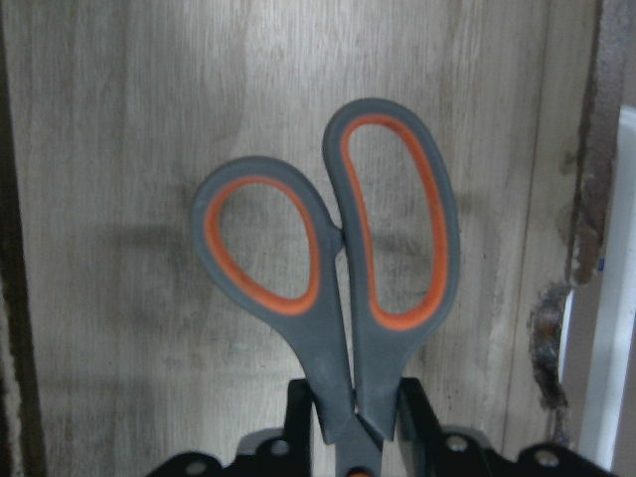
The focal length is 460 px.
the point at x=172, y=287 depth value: 21.1 centimeters.
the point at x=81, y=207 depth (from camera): 20.5 centimeters.
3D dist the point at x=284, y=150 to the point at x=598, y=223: 12.0 centimeters.
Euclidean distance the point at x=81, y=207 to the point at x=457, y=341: 17.9 centimeters.
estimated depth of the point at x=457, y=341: 21.2 centimeters.
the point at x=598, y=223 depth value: 14.8 centimeters.
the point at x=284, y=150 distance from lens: 19.6 centimeters.
